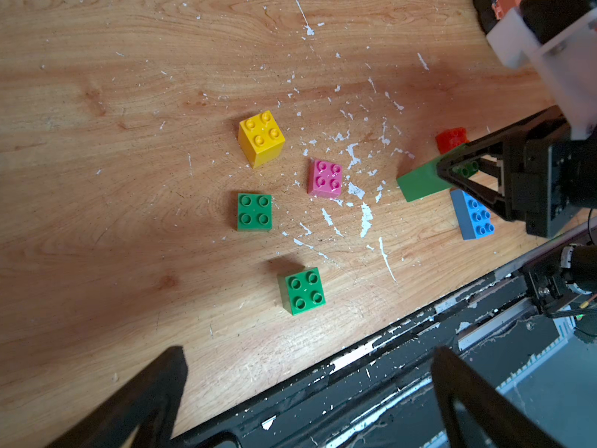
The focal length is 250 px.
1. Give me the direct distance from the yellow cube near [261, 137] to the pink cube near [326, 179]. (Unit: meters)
around 0.077 meters
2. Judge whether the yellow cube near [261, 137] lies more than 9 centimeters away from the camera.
yep
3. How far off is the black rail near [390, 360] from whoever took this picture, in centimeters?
around 27.2 centimeters
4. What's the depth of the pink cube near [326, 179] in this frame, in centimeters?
around 26.0 centimeters
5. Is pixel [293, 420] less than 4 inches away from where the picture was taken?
nope
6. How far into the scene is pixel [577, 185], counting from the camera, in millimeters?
around 164 millimeters
